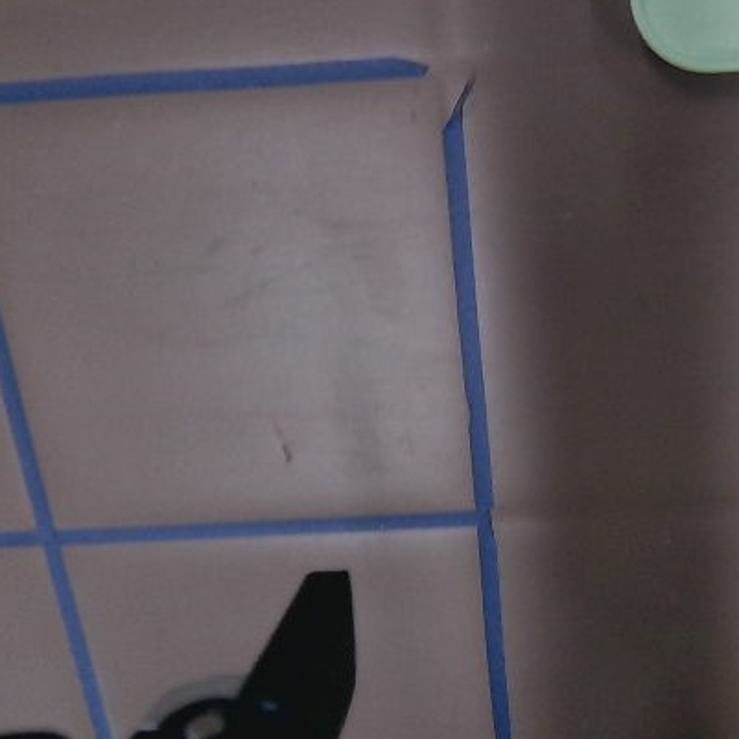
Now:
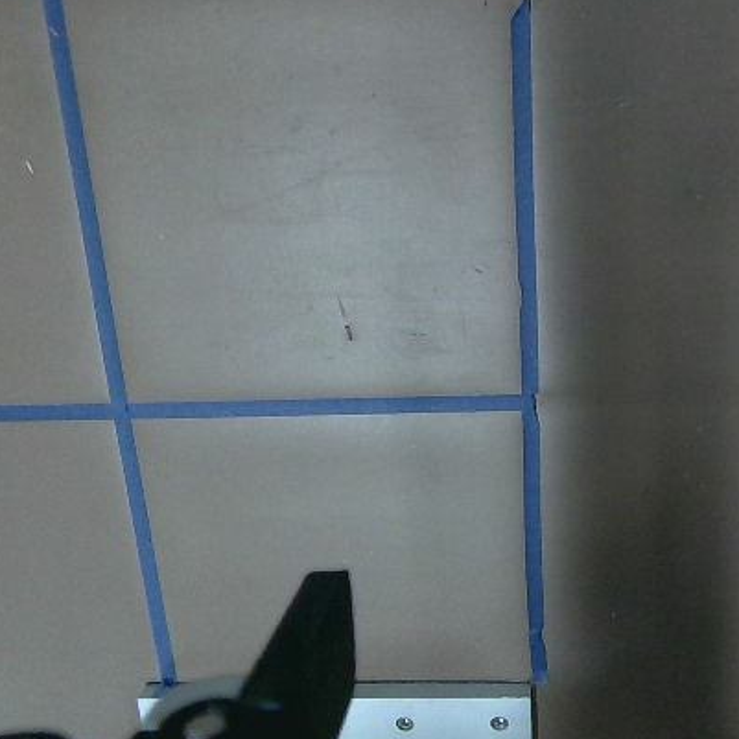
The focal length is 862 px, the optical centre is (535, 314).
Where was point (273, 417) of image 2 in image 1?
[212, 540]
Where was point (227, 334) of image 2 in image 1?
[157, 459]
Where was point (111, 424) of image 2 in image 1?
[40, 552]
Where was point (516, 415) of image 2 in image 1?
[471, 532]
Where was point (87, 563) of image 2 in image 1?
[27, 687]
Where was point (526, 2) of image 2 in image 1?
[457, 114]
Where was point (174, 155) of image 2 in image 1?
[86, 279]
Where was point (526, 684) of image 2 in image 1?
out of view
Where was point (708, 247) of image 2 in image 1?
[666, 359]
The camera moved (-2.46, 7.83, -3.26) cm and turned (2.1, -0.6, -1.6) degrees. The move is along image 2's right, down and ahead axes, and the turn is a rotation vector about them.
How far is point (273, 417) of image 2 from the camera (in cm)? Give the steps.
Same point in image 1: (212, 540)
Lens distortion: small
With the camera's turn undone = (212, 540) rotated by (-2.1, 0.6, 1.6) degrees = (212, 564)
Shift in y = 564 - 417 = 147 px
Pixels from centre = 564 - 314 = 250 px
Depth = (focal length · move down - pixels from centre · move ahead) / shift = (862 · 7.83 - 250 · (-3.26)) / 147 = (6749.46 - (-815)) / 147 = 7564.46 / 147 = 51.5 cm
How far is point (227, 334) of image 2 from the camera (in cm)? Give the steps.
Same point in image 1: (157, 459)
Lens distortion: small
With the camera's turn undone = (157, 459) rotated by (-2.1, 0.6, 1.6) degrees = (161, 480)
Shift in y = 480 - 334 = 146 px
Pixels from centre = 480 - 314 = 166 px
Depth = (focal length · move down - pixels from centre · move ahead) / shift = (862 · 7.83 - 166 · (-3.26)) / 146 = (6749.46 - (-541.16)) / 146 = 7290.62 / 146 = 49.9 cm
